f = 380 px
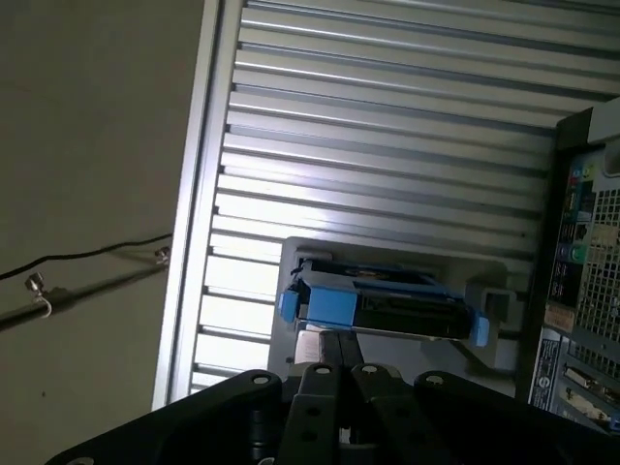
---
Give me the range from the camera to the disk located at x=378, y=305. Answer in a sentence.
Its depth is about 21.9 cm.

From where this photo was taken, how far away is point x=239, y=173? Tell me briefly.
Roughly 37.4 cm.

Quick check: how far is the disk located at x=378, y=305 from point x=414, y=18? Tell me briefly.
Roughly 28.8 cm in a straight line.

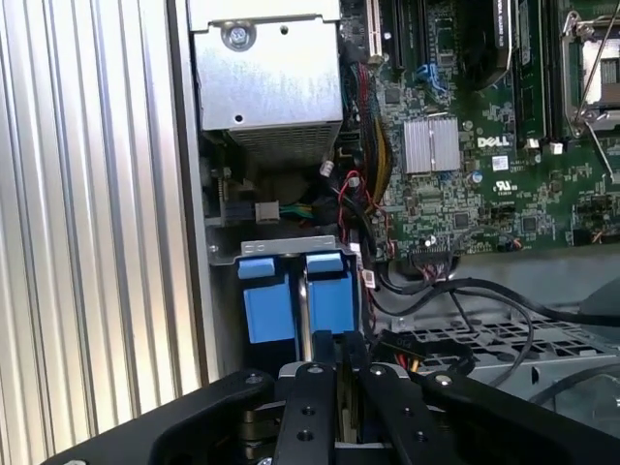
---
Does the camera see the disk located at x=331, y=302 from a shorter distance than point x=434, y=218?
Yep.

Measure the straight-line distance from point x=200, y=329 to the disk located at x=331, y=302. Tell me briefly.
Straight line: 6.2 cm.

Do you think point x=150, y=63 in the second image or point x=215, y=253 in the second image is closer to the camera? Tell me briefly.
Closer: point x=215, y=253 in the second image

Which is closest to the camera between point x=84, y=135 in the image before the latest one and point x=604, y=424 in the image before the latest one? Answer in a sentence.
That would be point x=604, y=424 in the image before the latest one.

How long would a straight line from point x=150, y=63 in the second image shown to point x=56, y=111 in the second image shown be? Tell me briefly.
9.3 cm or so.

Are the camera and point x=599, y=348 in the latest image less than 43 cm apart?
Yep.

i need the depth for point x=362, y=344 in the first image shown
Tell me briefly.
Around 36.9 cm.

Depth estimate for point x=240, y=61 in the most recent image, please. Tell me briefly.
16.8 cm or so.

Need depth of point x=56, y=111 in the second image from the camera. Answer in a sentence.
Point x=56, y=111 in the second image sits about 33.4 cm away.

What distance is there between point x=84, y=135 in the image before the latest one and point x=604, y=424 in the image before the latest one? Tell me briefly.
Roughly 135.2 cm.

